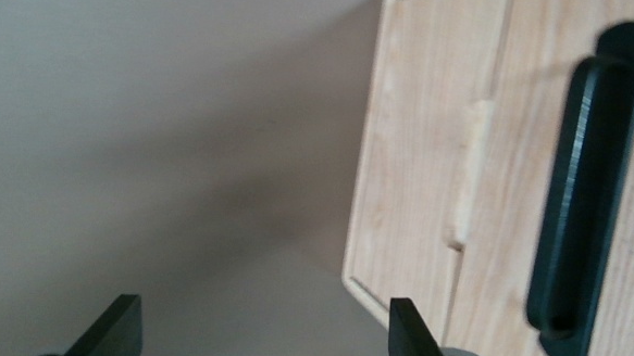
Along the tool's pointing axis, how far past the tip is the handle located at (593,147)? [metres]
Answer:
0.075
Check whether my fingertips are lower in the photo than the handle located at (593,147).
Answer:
yes
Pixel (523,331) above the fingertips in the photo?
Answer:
no
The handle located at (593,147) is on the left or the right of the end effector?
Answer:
right
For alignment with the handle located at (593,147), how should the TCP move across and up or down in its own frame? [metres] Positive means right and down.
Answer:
[0.178, -0.040]
